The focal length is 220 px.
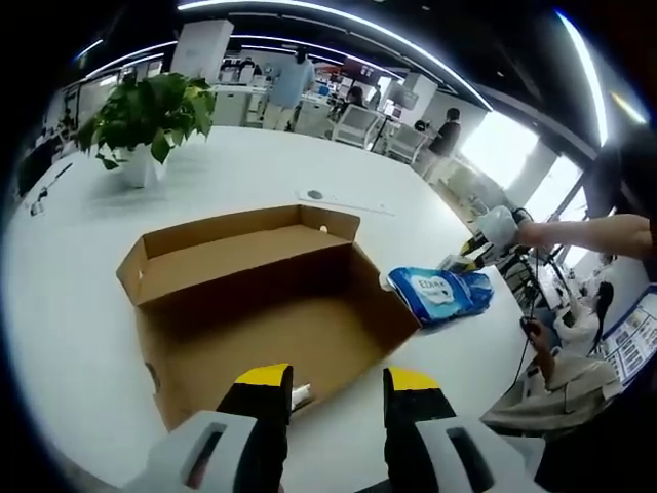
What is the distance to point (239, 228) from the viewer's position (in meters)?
0.334

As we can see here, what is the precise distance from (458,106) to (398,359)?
569.8 cm

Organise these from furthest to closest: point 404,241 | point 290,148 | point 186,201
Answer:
point 290,148 > point 404,241 > point 186,201

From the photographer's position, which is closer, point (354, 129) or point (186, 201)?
point (186, 201)

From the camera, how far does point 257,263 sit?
9.08 inches

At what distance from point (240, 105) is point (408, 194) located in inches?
105.07

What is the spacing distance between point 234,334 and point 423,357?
0.963ft

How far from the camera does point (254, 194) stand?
45.2 cm

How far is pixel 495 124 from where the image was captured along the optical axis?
2.858 metres

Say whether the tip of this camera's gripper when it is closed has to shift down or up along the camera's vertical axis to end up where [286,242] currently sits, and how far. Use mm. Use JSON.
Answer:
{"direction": "up", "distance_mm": 85}

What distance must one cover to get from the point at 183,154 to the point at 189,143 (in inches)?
4.54

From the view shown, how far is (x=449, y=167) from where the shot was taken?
3.403 metres

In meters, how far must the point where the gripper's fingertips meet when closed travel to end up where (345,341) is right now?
0.180

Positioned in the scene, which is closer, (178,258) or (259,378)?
(259,378)

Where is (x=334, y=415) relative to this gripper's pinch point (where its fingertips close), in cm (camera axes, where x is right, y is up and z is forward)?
(-0.2, -13.2, 9.8)

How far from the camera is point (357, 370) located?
0.881 feet

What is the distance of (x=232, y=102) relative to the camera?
1913 millimetres

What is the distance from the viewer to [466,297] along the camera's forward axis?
1.309 feet

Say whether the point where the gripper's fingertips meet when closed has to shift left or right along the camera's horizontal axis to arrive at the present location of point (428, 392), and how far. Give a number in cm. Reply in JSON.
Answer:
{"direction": "right", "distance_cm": 4.2}

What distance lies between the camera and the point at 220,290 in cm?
21.1

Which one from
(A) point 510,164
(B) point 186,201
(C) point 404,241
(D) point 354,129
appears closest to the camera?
(B) point 186,201

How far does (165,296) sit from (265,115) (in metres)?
2.760

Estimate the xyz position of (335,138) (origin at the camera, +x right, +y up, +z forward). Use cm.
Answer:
(-3.5, 149.1, 217.6)

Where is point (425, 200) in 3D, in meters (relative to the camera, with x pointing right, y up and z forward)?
(0.357, 0.272, 0.804)

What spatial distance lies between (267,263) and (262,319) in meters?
0.088

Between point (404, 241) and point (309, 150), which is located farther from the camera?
point (309, 150)

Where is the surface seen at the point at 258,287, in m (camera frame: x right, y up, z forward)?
(-0.097, -0.024, 0.250)
